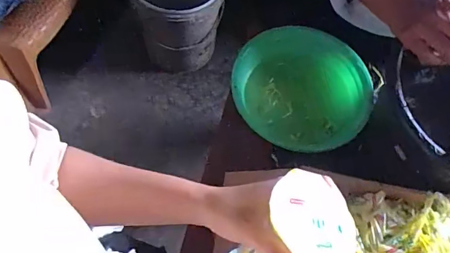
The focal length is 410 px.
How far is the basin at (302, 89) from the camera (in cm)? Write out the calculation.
Edges: (230, 89), (374, 89)
True size ≈ 24.7 cm
Size in the image = 374 - 230 = 144 px
Distance = focal length * true size / size in the image = 410 * 24.7 / 144 = 70.3 cm
